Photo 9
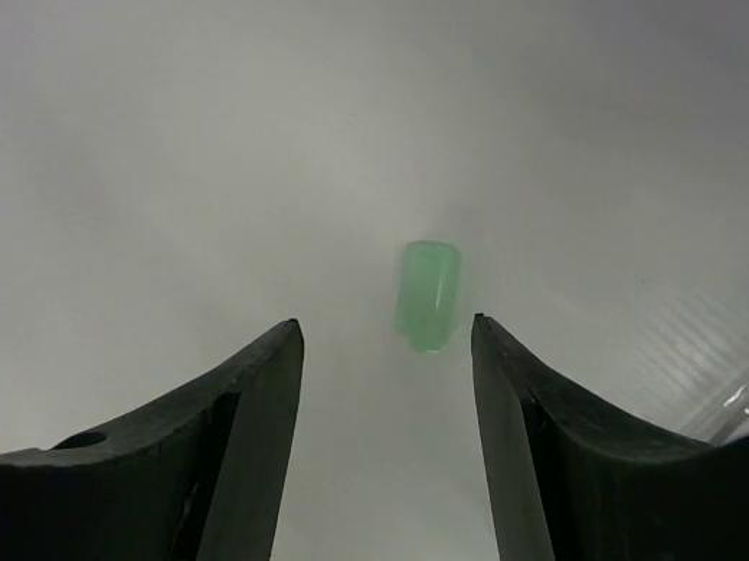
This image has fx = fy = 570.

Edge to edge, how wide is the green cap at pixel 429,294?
26 mm

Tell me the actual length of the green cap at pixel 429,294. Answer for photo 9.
48 mm

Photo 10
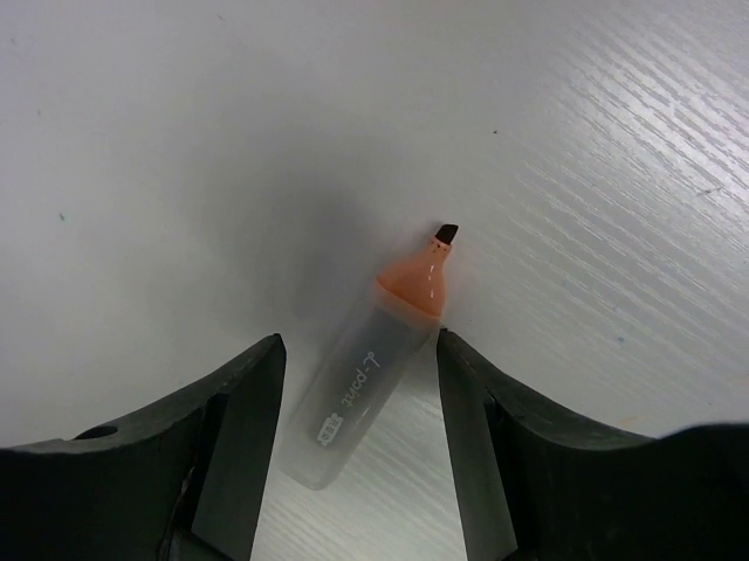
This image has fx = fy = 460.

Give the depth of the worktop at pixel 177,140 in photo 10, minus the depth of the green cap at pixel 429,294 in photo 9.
-93 mm

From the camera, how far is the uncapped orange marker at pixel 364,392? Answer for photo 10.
149 mm

